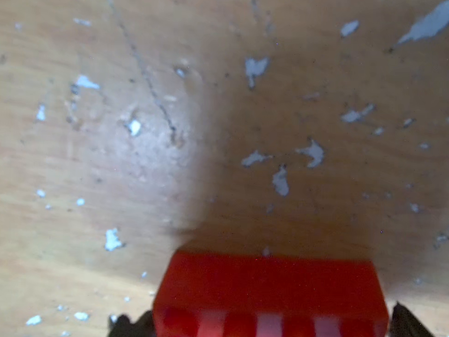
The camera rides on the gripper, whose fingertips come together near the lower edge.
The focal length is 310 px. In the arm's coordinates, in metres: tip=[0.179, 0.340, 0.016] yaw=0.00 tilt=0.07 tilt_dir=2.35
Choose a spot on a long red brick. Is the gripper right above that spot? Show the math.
Long red brick: pixel (270, 286)
Where the gripper would land: (269, 325)
Offset right in the picture ≈ 0.000 m
Offset up in the picture ≈ 0.015 m
Picture right, in the arm's axes = (cos(yaw), sin(yaw)) = (cos(0.00), sin(0.00)) = (1.000, 0.000)
Picture up, in the arm's axes = (-sin(yaw), cos(yaw)) = (0.000, 1.000)
Move = offset right · picture right + offset up · picture up = 0.000 · (1.000, 0.000) + 0.015 · (0.000, 1.000) = (0.000, 0.015) m
New position = tip + move = (0.179, 0.340) + (0.000, 0.015) = (0.179, 0.355) m
Distance to move = √(0.000² + 0.015²) = 0.015 m
Lined up (within 0.02 m)? 0.015 < 0.02, so yes
